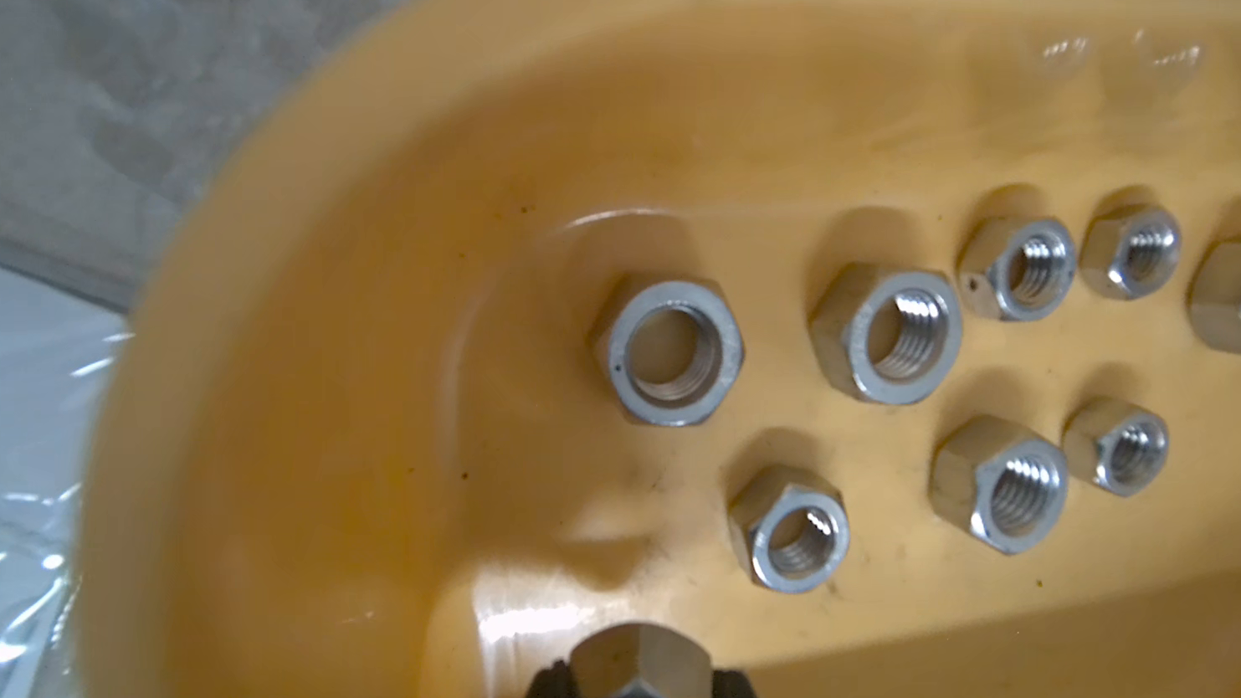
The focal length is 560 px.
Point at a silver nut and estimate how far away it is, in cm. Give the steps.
Position in the image: (997, 490)
Edges: (940, 447), (1059, 516)
Apparent size = sqrt((1059 - 940)^2 + (516 - 447)^2) = 138 px
Real size: about 2.9 cm
Depth = focal length * real size / apparent size = 560 * 2.9 / 138 = 11.8 cm
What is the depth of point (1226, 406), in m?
0.133
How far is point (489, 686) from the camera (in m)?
0.110
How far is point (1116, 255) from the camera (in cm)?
11.0
